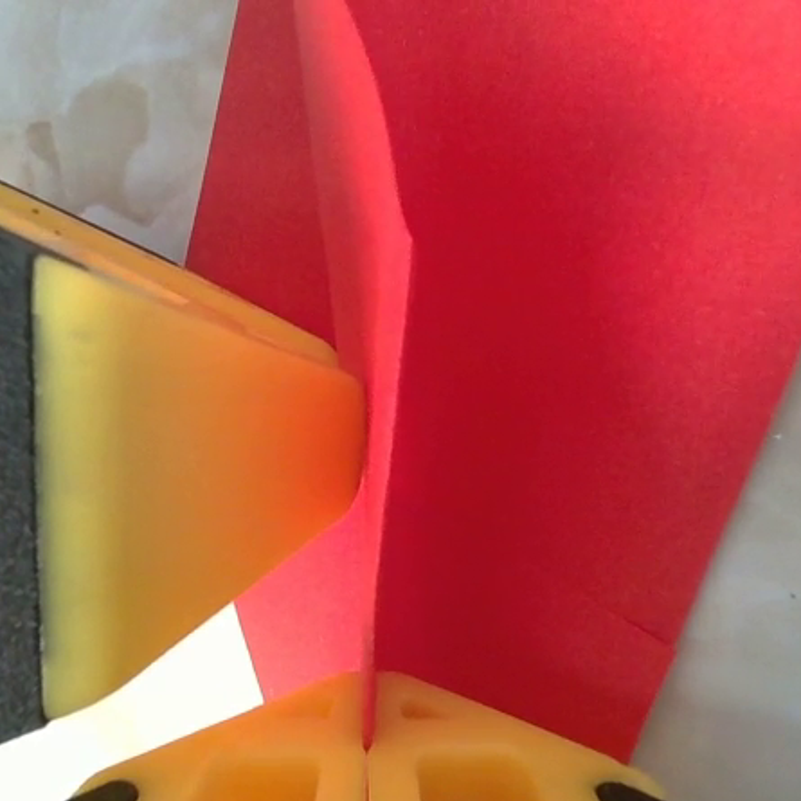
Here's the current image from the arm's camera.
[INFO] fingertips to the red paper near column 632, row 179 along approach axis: 0.6 inches
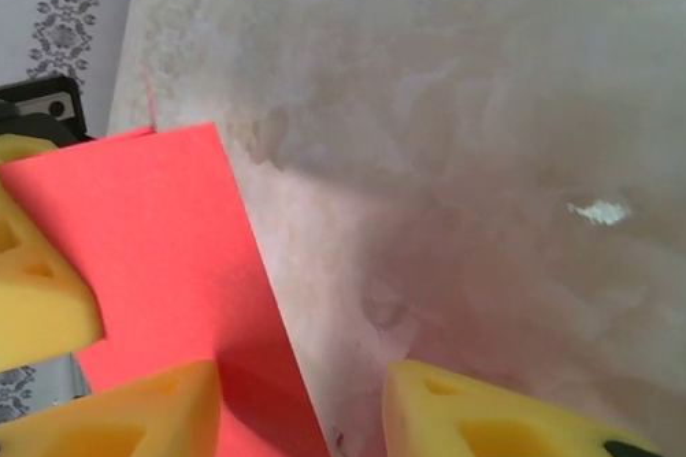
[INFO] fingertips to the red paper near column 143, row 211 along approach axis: 0.5 inches
